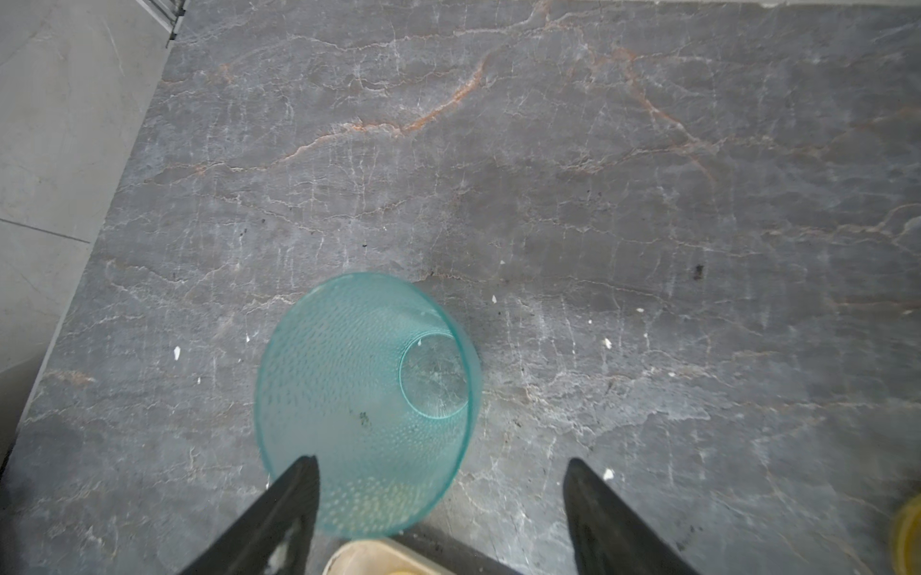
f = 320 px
Prompt: How far left/right must the TCP travel to sit in line with the beige tray seen at (372, 556) in m? Tell me briefly.
Response: 0.045 m to the left, roughly.

Prompt: Give the up/down error between the gripper's forward axis and the beige tray seen at (372, 556), measured in the wrist camera view. Report lengths in m. Tell me briefly.
Response: Looks like 0.142 m down.

Prompt: How far must the jaws travel forward to reach the level of the beige tray seen at (372, 556) in m? Tell me briefly.
Response: Roughly 0.048 m ahead of the tips.

